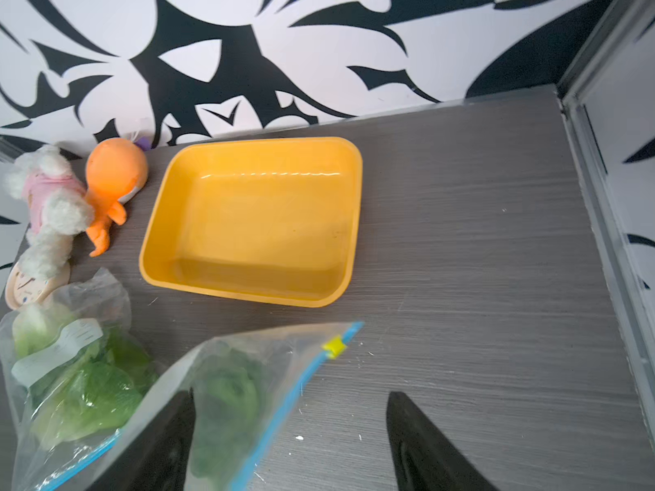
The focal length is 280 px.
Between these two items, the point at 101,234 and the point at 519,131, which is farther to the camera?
the point at 101,234

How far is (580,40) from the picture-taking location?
43.8 cm

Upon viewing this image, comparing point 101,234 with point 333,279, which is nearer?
point 333,279

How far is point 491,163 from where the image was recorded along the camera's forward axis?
17.58 inches

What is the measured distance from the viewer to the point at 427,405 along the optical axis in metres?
0.357

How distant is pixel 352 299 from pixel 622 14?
48.9cm

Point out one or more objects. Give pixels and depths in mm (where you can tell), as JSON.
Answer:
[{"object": "desk", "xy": [472, 255], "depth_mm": 407}, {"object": "glossy yellow tray", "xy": [252, 146]}]

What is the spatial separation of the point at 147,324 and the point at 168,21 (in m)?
0.455

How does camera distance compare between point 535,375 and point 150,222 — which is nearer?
point 535,375

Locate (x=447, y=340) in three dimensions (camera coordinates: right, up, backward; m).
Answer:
(0.153, -0.115, -0.376)

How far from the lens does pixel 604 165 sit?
437 millimetres

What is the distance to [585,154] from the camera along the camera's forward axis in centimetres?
43.6

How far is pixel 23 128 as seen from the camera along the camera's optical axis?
1.797 feet

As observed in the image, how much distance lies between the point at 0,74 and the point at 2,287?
467mm

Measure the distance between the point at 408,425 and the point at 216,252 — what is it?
452 mm

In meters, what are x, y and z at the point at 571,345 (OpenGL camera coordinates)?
(0.282, -0.109, -0.356)

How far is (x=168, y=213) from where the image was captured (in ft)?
1.512

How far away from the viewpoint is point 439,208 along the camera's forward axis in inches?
17.20
